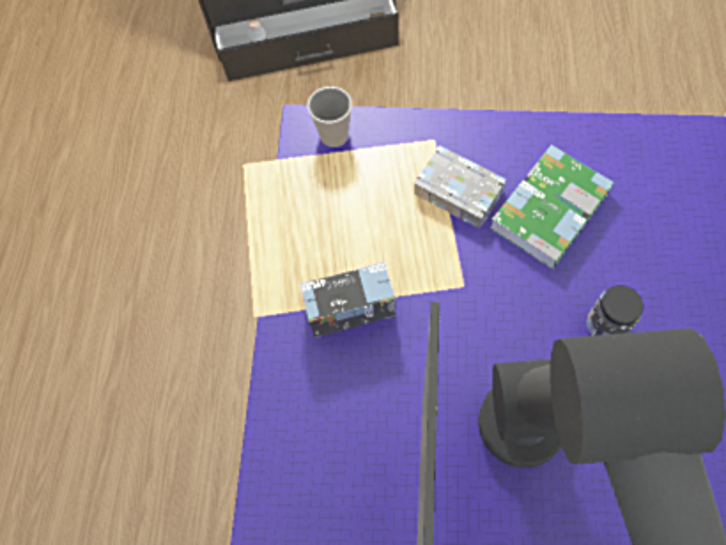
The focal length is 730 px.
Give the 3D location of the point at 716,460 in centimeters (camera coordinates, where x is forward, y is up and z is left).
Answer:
(106.7, -28.4, -53.1)

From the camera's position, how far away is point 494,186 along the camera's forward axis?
1.228 metres

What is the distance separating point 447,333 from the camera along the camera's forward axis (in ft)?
3.840

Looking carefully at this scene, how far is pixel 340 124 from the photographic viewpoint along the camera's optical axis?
125.1cm

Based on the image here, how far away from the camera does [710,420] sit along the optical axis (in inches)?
21.07

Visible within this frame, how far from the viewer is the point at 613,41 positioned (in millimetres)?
2438

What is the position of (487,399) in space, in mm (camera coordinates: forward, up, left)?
(1090, -190, -188)

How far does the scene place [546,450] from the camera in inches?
41.53

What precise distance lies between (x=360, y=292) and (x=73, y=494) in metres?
1.222

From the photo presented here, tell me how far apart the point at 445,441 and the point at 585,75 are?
1.700 meters

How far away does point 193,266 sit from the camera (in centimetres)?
217.9

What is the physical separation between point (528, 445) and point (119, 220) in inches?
62.97

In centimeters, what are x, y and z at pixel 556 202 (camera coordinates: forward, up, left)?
(121.5, 11.9, -33.1)

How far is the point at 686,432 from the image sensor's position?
1.772ft

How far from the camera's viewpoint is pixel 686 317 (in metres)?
1.158
